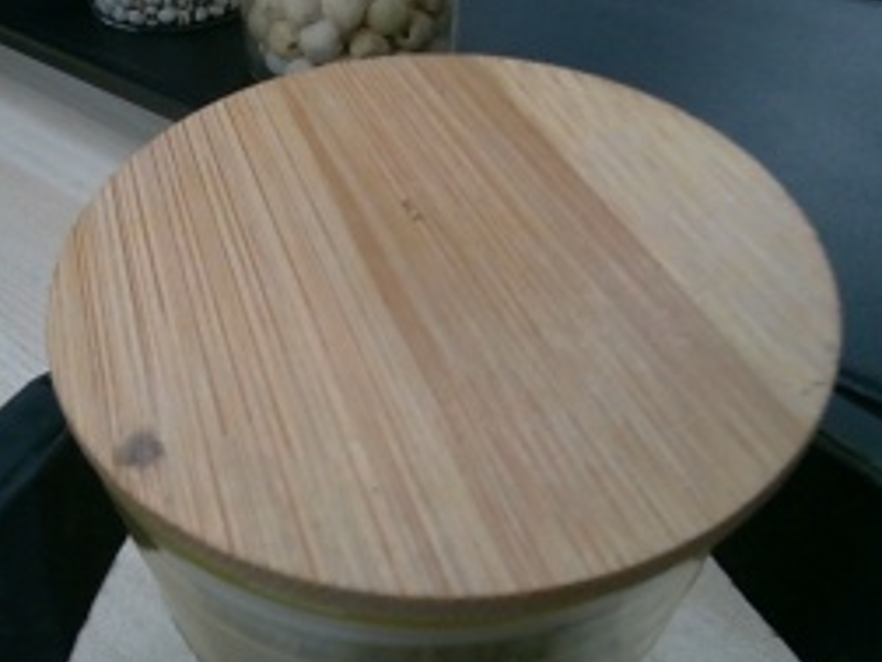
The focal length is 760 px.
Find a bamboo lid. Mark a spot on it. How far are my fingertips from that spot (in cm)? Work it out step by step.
Where the fingertips would meet: at (405, 391), depth ≈ 11.2 cm
Bamboo lid: at (446, 331), depth ≈ 6.9 cm
Forward = object depth - fingertip depth = 6.9 - 11.2 = -4.3 cm
Right of the fingertips ≈ 0.0 cm
Down from the fingertips ≈ -0.8 cm
Total distance = sqrt(forward^2 + right^2 + down^2) = sqrt((-4.3)^2 + 0.0^2 + (-0.8)^2) = 4.4 cm
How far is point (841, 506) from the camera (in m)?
0.070
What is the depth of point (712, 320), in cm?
6.8
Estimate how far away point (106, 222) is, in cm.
8.2
